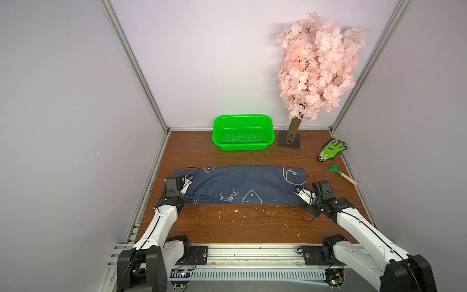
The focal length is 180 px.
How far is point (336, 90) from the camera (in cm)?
67.3
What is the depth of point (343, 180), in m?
0.972
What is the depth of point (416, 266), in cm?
40.0
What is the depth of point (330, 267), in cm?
71.0
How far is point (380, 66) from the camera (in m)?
0.872
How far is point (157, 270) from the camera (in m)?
0.403
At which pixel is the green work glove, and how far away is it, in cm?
(335, 147), 110.9 cm
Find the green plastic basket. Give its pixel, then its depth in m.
(234, 132), 1.211 m
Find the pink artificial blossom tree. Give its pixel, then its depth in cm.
(320, 59), 66.1 cm
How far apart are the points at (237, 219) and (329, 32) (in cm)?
83.0
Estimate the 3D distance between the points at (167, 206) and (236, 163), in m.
0.527
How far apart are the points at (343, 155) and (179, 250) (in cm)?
106.2
